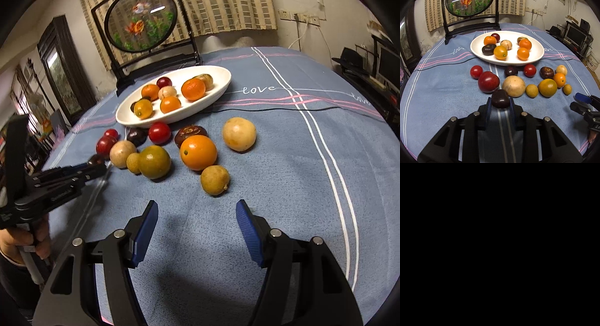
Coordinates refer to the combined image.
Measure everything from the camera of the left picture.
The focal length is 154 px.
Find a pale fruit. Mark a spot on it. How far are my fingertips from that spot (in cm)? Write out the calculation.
Where the fingertips would meet: at (199, 206), depth ≈ 12.9 cm
Pale fruit: at (239, 134), depth ≈ 15.5 cm
Ahead = object depth - fingertip depth = 15.5 - 12.9 = 2.6 cm
Right of the fingertips ≈ 4.2 cm
Down from the fingertips ≈ -6.7 cm
Straight-line distance = sqrt(ahead^2 + right^2 + down^2) = sqrt(2.6^2 + 4.2^2 + (-6.7)^2) = 8.3 cm
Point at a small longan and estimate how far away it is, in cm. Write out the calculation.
Location: (215, 179)
Edges: (201, 186), (229, 174)
Apparent size = sqrt((229 - 201)^2 + (186 - 174)^2) = 30 px
Real size ≈ 2.7 cm
Depth = focal length * real size / apparent size = 154 * 2.7 / 30 = 13.9 cm
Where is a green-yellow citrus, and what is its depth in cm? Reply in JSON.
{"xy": [154, 162], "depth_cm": 15.7}
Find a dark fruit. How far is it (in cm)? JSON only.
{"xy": [95, 158], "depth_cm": 19.4}
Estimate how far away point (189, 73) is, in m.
0.357
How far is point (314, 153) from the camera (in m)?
0.138
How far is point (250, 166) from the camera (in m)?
0.154
